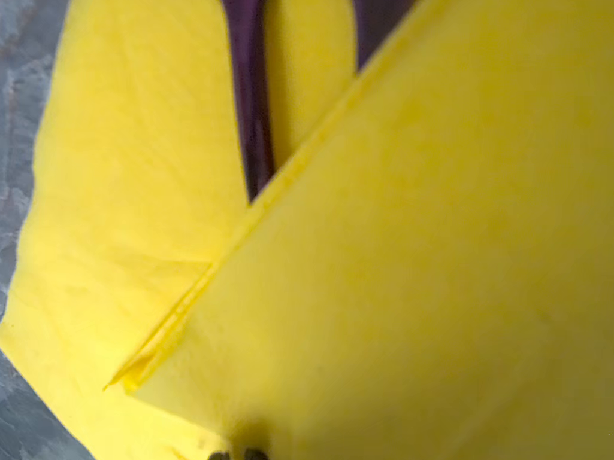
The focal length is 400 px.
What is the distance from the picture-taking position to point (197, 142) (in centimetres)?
6.3

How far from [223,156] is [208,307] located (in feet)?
0.094

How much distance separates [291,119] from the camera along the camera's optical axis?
0.184 ft

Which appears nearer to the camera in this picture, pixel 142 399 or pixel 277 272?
pixel 277 272

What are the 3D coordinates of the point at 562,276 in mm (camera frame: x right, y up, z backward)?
(28, -5, -51)

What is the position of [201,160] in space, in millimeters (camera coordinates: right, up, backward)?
(-17, 11, -64)

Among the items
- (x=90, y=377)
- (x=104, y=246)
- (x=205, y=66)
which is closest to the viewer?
(x=205, y=66)

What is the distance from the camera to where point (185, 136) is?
0.064m

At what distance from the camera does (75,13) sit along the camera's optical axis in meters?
0.064

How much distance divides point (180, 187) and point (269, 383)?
0.126ft

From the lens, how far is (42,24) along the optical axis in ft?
0.230

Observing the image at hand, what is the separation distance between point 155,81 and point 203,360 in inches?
2.05

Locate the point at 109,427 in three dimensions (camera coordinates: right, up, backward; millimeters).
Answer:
(-63, -59, -118)

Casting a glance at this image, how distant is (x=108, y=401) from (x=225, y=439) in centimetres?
4.6

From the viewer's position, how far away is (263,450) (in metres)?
0.083

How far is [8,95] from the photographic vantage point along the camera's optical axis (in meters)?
0.083

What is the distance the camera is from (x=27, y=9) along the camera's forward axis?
2.77 inches

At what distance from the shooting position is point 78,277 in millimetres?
92

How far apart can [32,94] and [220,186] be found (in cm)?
5.2

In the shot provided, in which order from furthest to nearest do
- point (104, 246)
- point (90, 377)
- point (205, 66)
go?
point (90, 377) > point (104, 246) > point (205, 66)

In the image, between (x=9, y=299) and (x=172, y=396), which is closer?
(x=172, y=396)

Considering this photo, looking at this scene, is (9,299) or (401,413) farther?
(9,299)
